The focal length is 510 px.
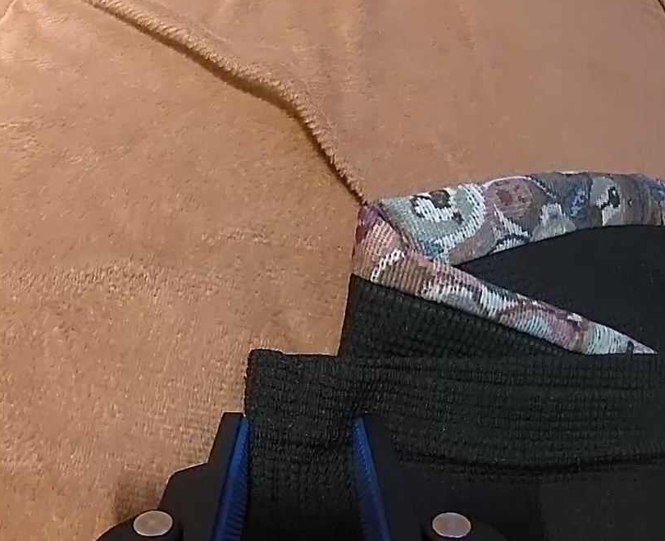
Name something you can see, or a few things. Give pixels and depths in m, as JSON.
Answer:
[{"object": "orange blanket", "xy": [64, 188], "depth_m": 0.127}, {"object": "black knit garment", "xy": [580, 451], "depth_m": 0.118}]

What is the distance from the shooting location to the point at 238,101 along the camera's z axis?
0.511 feet

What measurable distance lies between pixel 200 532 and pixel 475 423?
7.3cm

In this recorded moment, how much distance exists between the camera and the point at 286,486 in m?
0.104

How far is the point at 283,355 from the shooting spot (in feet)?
0.380

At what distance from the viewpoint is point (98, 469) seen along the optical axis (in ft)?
0.320

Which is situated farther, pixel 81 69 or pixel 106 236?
pixel 81 69

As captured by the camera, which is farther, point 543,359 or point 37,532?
point 543,359

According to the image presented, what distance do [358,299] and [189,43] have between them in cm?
10.9

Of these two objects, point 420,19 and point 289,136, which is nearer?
point 289,136

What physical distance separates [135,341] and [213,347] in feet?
0.063

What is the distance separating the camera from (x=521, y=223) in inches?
5.87

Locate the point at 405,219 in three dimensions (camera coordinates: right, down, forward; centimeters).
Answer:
(2.0, -1.4, 13.5)

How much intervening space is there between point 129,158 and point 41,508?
98mm

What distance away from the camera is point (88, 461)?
98 mm

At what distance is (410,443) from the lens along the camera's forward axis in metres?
0.115

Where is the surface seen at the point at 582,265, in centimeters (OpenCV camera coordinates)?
(8.2, -0.2, 15.1)

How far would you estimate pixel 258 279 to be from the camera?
5.12 inches
